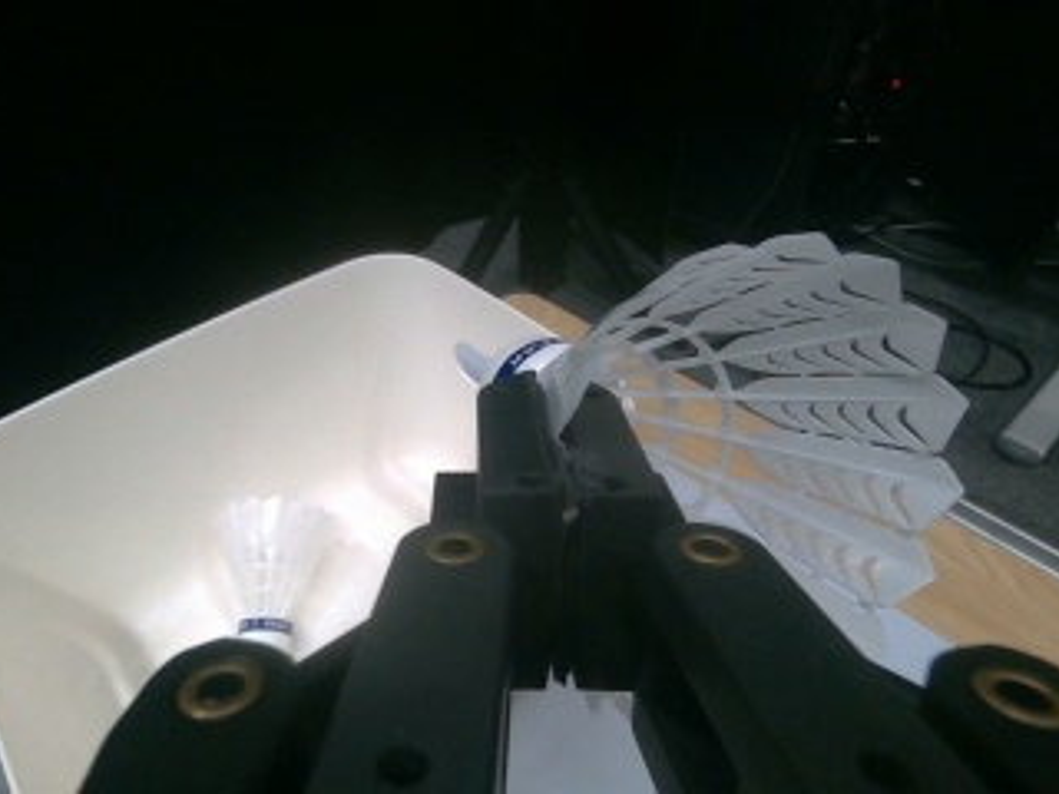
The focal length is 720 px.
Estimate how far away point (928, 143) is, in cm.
169.4
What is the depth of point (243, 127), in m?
1.217
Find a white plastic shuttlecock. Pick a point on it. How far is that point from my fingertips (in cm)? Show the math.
Where the fingertips would meet: at (525, 437), depth ~ 11.2 cm
White plastic shuttlecock: at (276, 530), depth ~ 36.7 cm
Ahead = object depth - fingertip depth = 36.7 - 11.2 = 25.5 cm
Right of the fingertips ~ -10.7 cm
Down from the fingertips ~ 6.3 cm
Total distance = sqrt(ahead**2 + right**2 + down**2) = sqrt(25.5**2 + (-10.7)**2 + 6.3**2) = 28.4 cm
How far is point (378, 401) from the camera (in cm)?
42.1
